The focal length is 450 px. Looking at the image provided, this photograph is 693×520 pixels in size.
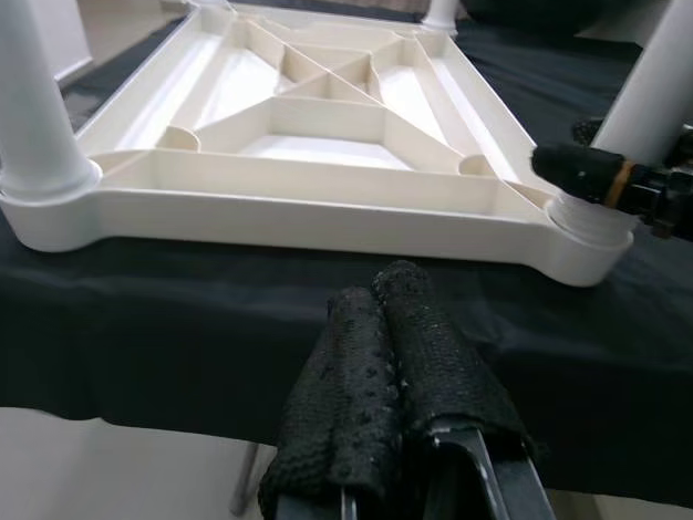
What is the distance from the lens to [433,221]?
0.228 metres

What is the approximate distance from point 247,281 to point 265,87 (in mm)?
276

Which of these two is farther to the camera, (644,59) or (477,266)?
(477,266)

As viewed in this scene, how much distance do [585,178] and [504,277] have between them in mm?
70

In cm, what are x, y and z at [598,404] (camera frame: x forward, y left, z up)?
(22.9, -12.8, -7.4)

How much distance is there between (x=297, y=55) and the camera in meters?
0.419

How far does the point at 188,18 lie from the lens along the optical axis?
1.570 ft

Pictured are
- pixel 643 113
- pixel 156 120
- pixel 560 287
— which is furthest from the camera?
pixel 156 120

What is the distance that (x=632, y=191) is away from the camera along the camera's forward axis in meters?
0.193

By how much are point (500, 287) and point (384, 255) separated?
2.56 inches

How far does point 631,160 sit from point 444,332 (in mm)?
176

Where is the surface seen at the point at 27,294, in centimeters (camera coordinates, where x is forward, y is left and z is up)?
(20.7, 14.7, -1.6)

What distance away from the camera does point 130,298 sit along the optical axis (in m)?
0.214

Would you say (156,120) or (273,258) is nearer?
(273,258)

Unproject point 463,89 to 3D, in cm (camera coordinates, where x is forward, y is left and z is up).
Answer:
(47.7, -12.3, 18.1)

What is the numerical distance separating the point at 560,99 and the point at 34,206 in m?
0.557

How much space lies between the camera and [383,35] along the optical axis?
0.522 metres

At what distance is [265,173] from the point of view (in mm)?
259

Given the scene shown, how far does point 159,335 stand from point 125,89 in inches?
7.95

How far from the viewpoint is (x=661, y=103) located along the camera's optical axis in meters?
0.187

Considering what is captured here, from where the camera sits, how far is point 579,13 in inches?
33.63

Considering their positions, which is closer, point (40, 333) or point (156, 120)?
point (40, 333)

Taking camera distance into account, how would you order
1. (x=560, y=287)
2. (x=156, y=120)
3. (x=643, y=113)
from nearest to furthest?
(x=643, y=113), (x=560, y=287), (x=156, y=120)
